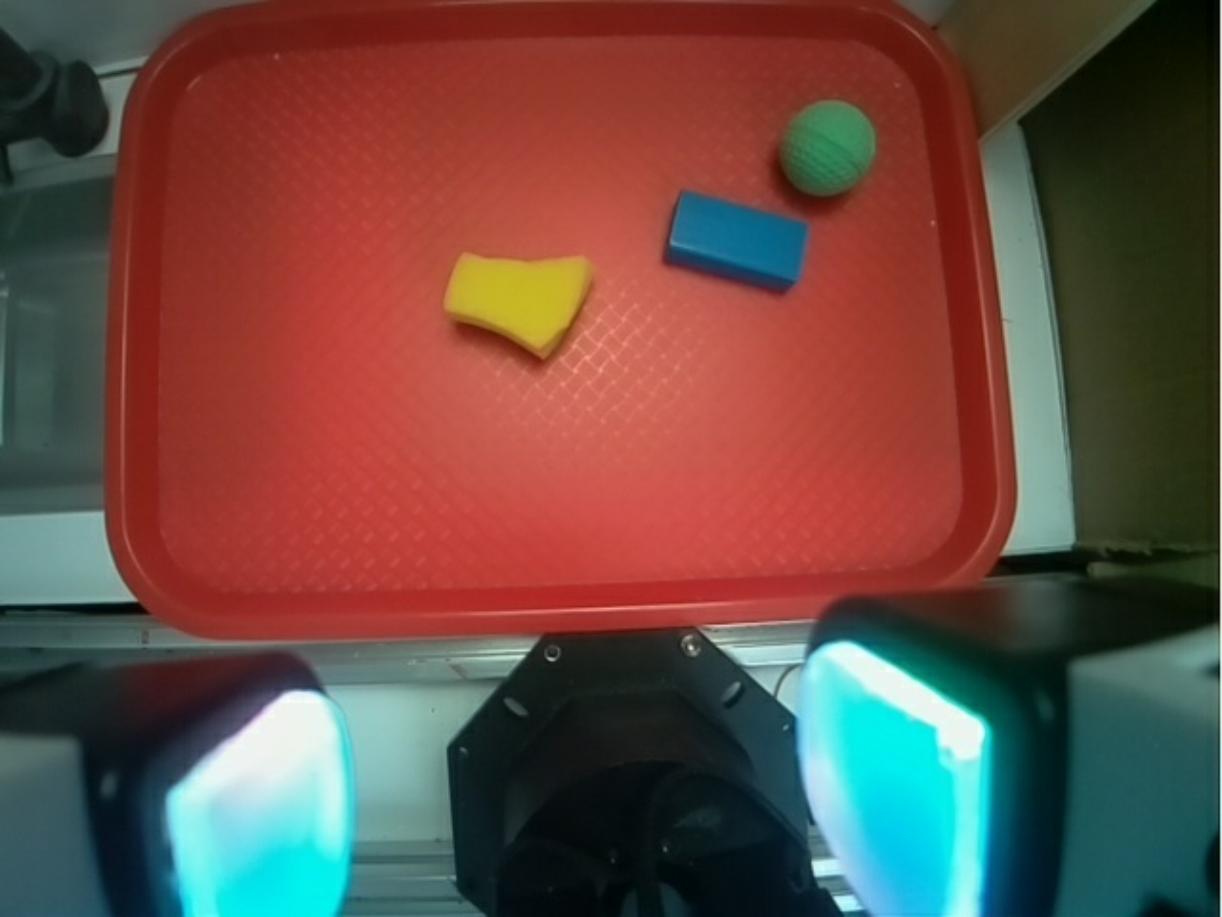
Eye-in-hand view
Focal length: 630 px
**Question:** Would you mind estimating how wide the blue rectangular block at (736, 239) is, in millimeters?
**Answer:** Roughly 33 mm.

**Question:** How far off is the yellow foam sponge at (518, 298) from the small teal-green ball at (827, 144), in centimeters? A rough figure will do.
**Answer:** Roughly 15 cm.

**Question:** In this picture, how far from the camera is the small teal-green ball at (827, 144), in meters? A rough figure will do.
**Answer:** Roughly 0.27 m.

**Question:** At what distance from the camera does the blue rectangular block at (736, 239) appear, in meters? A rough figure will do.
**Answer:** Roughly 0.28 m.

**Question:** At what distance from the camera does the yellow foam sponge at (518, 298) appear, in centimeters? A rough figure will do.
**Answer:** Roughly 27 cm.

